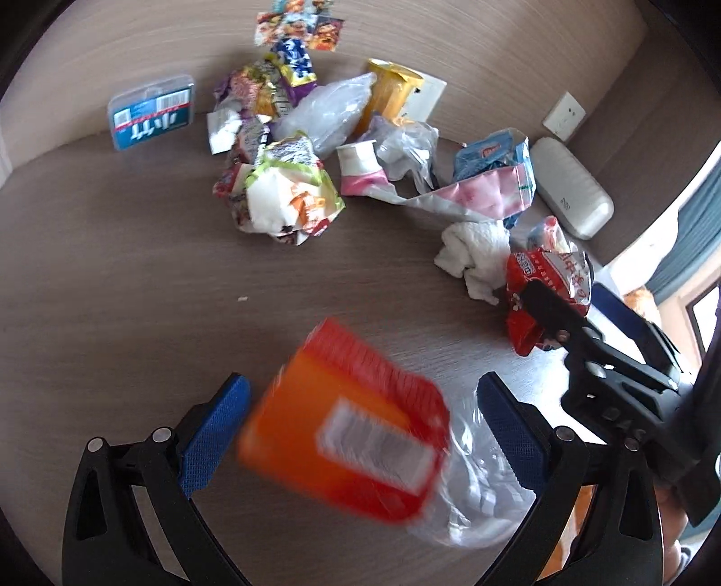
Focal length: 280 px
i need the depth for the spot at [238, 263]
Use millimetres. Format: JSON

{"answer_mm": 141}

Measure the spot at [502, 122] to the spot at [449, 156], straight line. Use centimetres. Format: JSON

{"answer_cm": 13.5}

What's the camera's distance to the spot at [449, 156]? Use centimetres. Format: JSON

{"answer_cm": 30.5}

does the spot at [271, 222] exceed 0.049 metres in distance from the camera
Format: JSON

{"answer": true}

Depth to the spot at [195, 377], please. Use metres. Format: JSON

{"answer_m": 0.106}

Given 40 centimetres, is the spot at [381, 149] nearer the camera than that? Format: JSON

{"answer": true}

